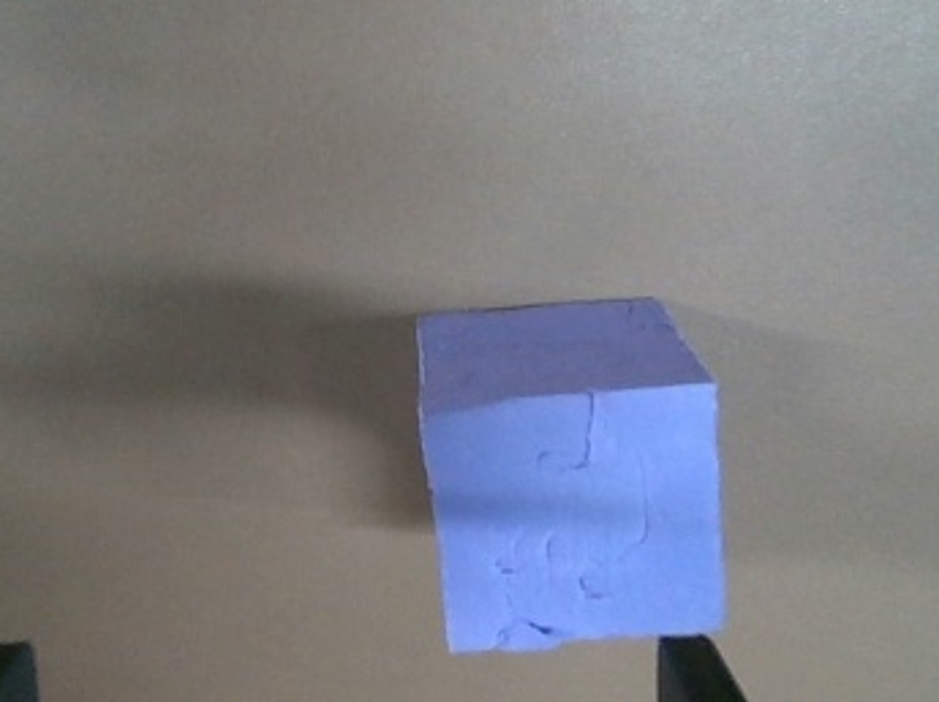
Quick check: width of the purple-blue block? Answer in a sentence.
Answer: A grasp on the purple-blue block requires a jaw opening of about 0.059 m.
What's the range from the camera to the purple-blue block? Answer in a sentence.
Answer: From the lens, the purple-blue block is about 0.217 m away.
